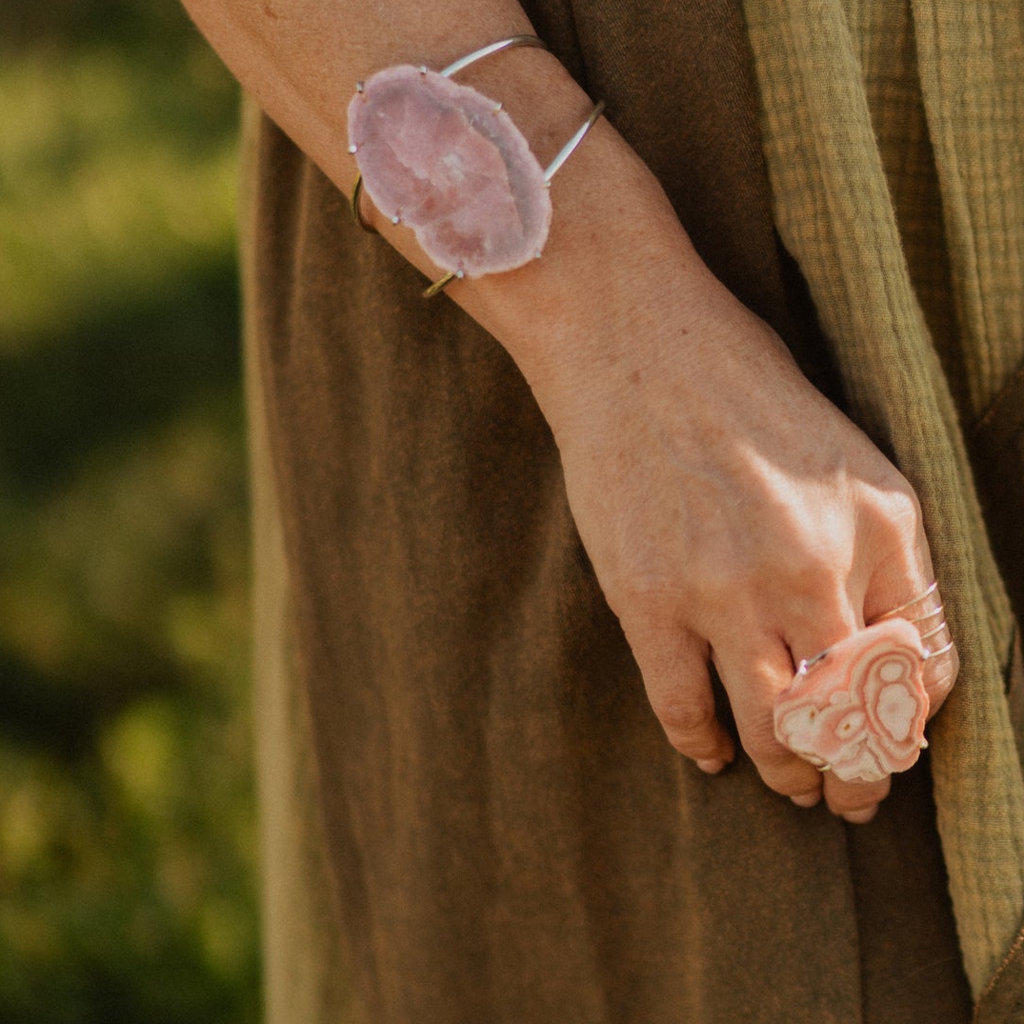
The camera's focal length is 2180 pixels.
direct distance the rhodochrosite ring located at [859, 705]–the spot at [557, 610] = 8.2 cm
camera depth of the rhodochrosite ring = 43.9 cm
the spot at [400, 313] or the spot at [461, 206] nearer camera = The spot at [461, 206]
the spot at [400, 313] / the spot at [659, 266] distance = 8.4 cm
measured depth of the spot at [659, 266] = 45.2 cm
